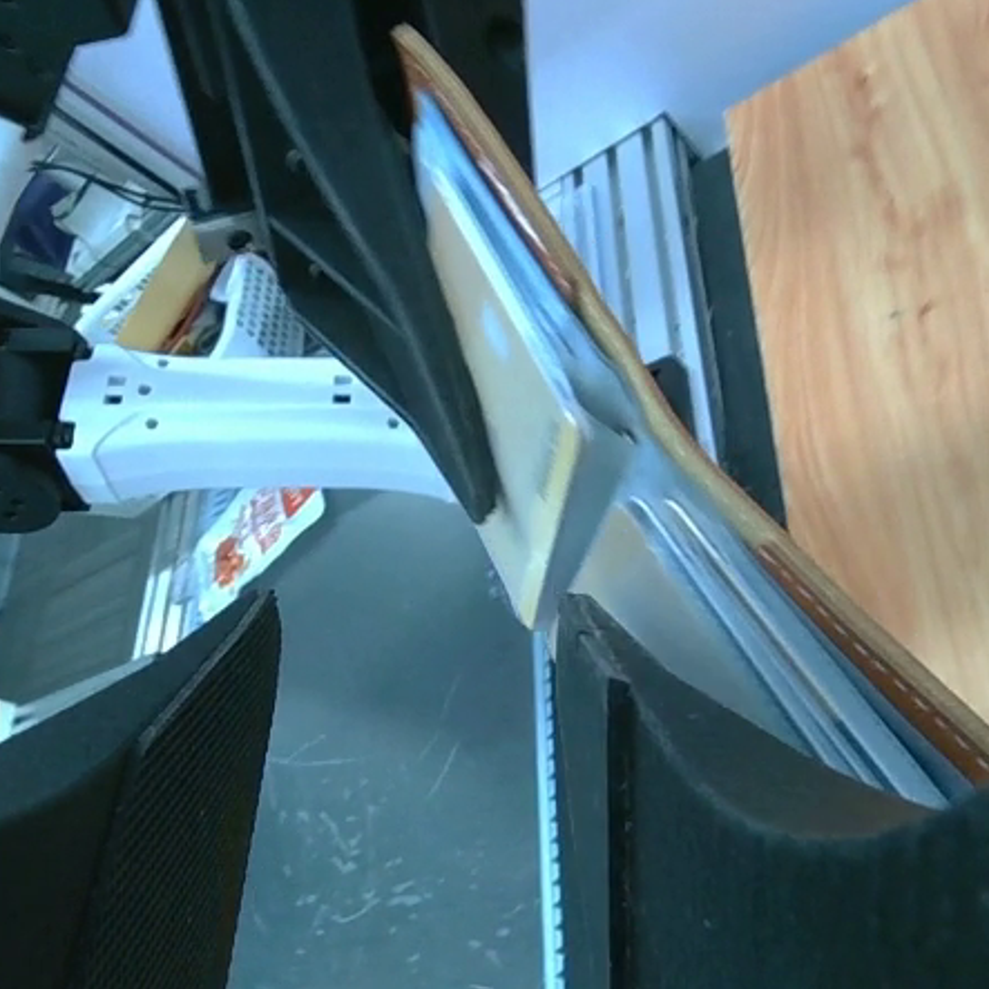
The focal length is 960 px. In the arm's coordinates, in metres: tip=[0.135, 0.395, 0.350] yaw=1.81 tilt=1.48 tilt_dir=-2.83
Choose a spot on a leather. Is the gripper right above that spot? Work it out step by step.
Leather: at (949, 726)
Going straight down, the gripper lands at: (981, 919)
Offset right in the image ≈ 0.067 m (as if seen from straight overhead; perspective puts the point's pixel left of the landing spot)
Offset up in the image ≈ -0.029 m (as if seen from straight overhead; perspective puts the point's pixel above the landing spot)
Image right, in the arm's axes = (cos(yaw), sin(yaw)) = (cos(1.81), sin(1.81)) = (-0.237, 0.972)
Image up, in the arm's axes = (-sin(yaw), cos(yaw)) = (-0.972, -0.237)
Move = offset right * image right + offset up * image up = 0.067 * (-0.237, 0.972) + (-0.029) * (-0.972, -0.237) = (0.012, 0.072) m
Target = tip + move = (0.135, 0.395) + (0.012, 0.072) = (0.147, 0.467) m
Distance to move = sqrt(0.012^2 + 0.072^2) = 0.073 m
Lined up (within 0.02 m)? 0.073 >= 0.02, so no
